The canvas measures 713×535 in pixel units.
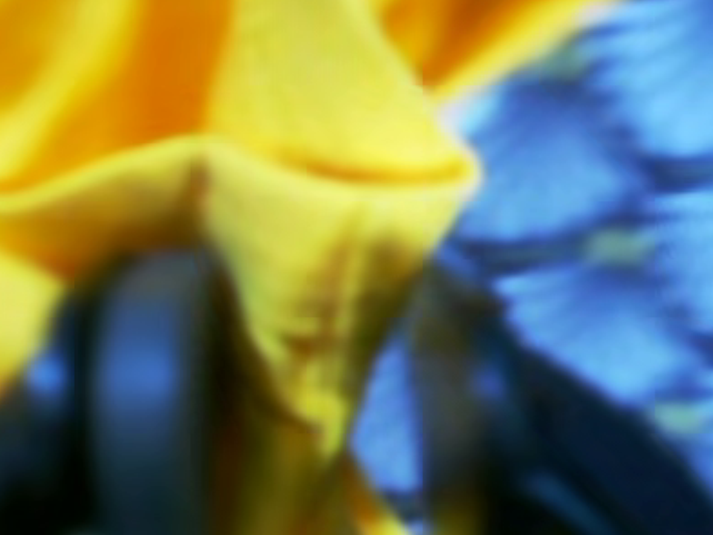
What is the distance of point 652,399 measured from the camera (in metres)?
0.15

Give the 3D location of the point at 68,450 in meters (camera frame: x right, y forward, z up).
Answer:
(-0.026, 0.087, -0.017)

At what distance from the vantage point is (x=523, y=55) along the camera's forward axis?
0.15 meters

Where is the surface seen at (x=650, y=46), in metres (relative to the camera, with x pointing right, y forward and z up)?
(0.041, 0.148, 0.031)

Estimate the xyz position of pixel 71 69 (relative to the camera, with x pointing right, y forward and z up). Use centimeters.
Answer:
(-3.5, 12.5, 2.4)

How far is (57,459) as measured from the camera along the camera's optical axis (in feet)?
0.28

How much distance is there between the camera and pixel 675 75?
14.8cm

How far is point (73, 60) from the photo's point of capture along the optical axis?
4.90 inches

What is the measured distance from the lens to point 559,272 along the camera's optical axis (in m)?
0.15

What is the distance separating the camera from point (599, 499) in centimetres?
7.7

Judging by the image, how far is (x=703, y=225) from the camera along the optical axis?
150 mm

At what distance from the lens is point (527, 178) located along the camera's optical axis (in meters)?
0.15
